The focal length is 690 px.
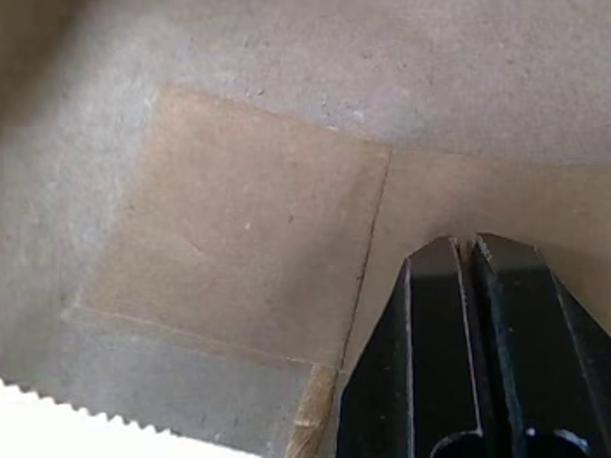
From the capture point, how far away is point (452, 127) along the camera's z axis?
4.32 inches

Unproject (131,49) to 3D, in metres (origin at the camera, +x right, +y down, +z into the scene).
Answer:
(-0.030, -0.031, 0.121)

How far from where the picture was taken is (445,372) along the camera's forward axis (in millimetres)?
66

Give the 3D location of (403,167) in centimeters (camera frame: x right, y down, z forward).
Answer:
(1.6, -1.0, 10.9)

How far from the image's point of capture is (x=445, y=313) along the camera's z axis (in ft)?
0.241

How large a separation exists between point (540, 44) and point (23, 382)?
0.317ft

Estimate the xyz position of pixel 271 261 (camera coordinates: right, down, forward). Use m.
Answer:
(-0.005, 0.005, 0.106)

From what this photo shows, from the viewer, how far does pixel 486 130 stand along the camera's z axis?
10.8 centimetres

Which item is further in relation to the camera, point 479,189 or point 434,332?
point 479,189

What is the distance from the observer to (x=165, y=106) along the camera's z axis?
0.386ft

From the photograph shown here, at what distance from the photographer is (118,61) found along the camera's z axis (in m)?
0.121

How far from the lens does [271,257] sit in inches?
4.18

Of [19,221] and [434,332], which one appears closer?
[434,332]

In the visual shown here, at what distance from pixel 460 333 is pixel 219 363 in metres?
0.042

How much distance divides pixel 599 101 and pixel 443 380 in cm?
6.3

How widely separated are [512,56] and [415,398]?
0.069m

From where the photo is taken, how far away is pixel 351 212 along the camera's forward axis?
0.107m

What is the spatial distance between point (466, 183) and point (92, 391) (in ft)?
0.208

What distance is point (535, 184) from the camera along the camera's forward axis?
0.103 meters

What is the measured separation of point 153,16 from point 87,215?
0.123ft
